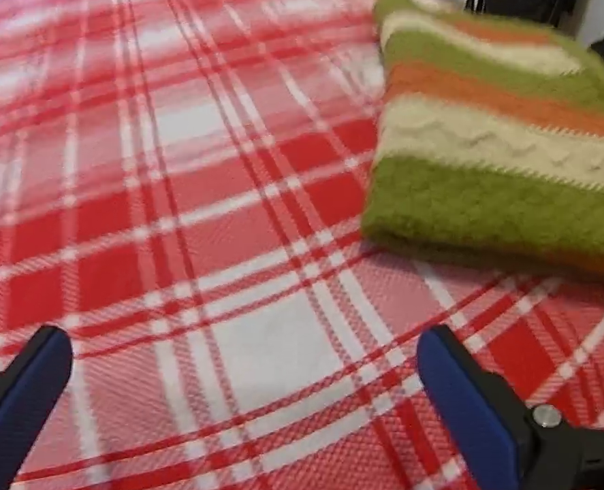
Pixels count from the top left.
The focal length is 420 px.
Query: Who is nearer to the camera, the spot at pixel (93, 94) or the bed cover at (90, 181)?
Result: the bed cover at (90, 181)
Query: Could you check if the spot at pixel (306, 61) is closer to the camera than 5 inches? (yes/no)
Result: no
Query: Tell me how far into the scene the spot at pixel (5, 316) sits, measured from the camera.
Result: 6.0 inches
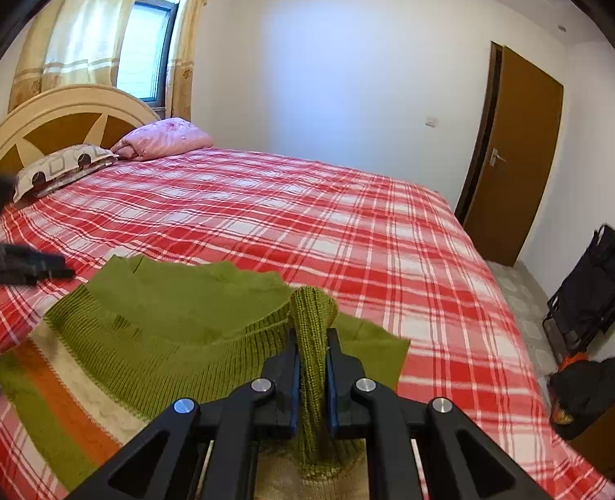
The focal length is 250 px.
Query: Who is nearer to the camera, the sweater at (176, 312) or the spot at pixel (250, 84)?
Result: the sweater at (176, 312)
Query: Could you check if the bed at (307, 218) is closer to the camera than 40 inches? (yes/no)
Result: yes
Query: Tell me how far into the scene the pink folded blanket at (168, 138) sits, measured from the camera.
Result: 43.3 inches
